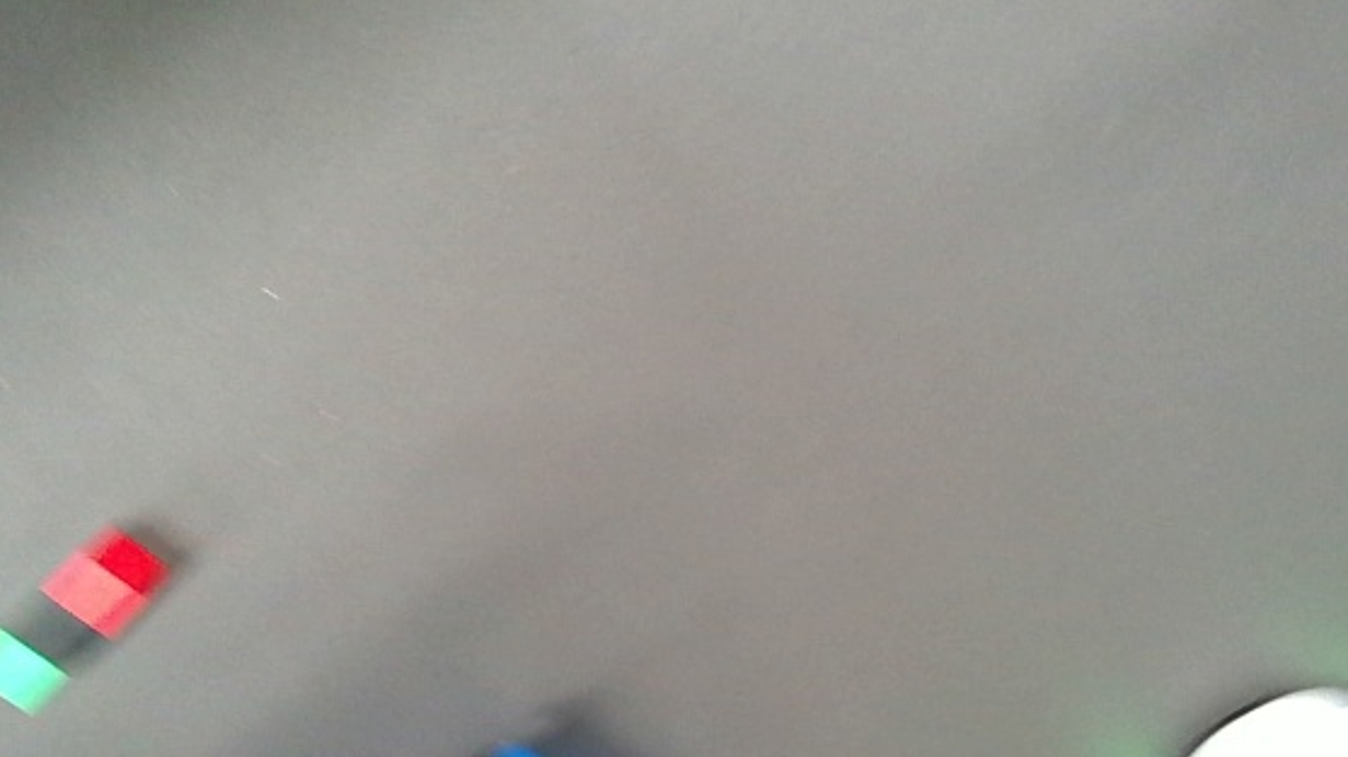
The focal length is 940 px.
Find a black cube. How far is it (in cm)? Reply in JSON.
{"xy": [61, 632], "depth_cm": 54.2}
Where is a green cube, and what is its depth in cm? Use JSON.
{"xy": [13, 668], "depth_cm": 54.7}
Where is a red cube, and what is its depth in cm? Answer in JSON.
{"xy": [107, 579], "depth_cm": 50.3}
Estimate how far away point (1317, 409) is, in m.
0.587
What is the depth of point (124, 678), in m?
0.560
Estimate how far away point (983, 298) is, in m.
0.532
